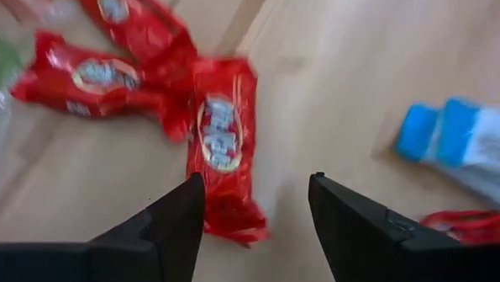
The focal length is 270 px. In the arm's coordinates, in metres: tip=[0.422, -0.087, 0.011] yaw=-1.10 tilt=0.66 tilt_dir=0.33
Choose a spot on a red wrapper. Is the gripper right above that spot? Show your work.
Red wrapper: pixel (223, 143)
Going straight down, the gripper lands at: (255, 188)
Error right in the picture ≈ -0.014 m
Error up in the picture ≈ 0.018 m
Picture right, in the arm's axes = (cos(yaw), sin(yaw)) = (cos(-1.10), sin(-1.10)) = (0.454, -0.891)
Picture up, in the arm's axes = (-sin(yaw), cos(yaw)) = (0.891, 0.454)
Move = error right · picture right + error up · picture up = -0.014 · (0.454, -0.891) + 0.018 · (0.891, 0.454) = (0.010, 0.021) m
Target = tip + move = (0.422, -0.087) + (0.010, 0.021) = (0.432, -0.066) m
Distance to move = √(0.010² + 0.021²) = 0.023 m
Lined up (within 0.02 m)? 0.023 ≥ 0.02, so no
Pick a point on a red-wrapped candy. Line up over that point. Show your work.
Red-wrapped candy: pixel (139, 22)
Going straight down, the gripper lands at: (255, 188)
Error right in the picture ≈ -0.054 m
Error up in the picture ≈ 0.076 m
Picture right, in the arm's axes = (cos(yaw), sin(yaw)) = (cos(-1.10), sin(-1.10)) = (0.454, -0.891)
Picture up, in the arm's axes = (-sin(yaw), cos(yaw)) = (0.891, 0.454)
Move = error right · picture right + error up · picture up = -0.054 · (0.454, -0.891) + 0.076 · (0.891, 0.454) = (0.043, 0.083) m
Target = tip + move = (0.422, -0.087) + (0.043, 0.083) = (0.465, -0.004) m
Distance to move = √(0.043² + 0.083²) = 0.093 m
Lined up before moving (within 0.02 m)? 0.093 ≥ 0.02, so no
